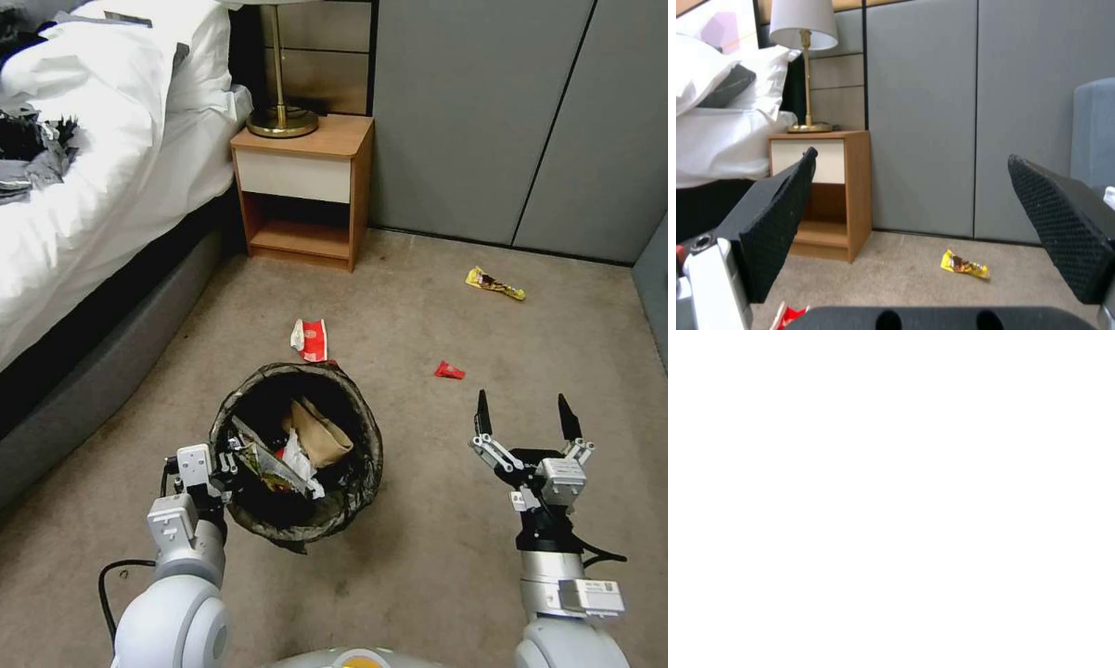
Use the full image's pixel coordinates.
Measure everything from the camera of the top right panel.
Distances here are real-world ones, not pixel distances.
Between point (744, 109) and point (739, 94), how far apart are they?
87 mm

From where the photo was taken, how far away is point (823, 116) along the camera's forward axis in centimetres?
123.8

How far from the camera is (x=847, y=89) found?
1186 millimetres

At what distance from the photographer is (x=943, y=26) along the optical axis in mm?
1039

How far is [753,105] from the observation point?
98.7 cm

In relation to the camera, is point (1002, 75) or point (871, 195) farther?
point (871, 195)

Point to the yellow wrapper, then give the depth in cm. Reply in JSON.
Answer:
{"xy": [965, 265], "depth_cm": 86.2}

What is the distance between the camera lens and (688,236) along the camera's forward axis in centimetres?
74.3

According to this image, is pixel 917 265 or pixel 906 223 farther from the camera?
pixel 906 223

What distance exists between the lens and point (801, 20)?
88.7 cm

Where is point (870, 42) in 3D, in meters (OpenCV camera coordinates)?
(-0.127, -0.460, 1.130)

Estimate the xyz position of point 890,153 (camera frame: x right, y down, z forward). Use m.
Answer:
(-0.028, -0.047, 1.176)

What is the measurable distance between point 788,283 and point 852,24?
93.4 cm

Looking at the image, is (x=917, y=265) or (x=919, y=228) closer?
(x=917, y=265)

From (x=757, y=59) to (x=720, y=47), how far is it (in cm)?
40.3

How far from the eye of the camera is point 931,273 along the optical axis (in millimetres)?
878

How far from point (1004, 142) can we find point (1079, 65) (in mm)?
371

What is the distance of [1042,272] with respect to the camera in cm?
86.6
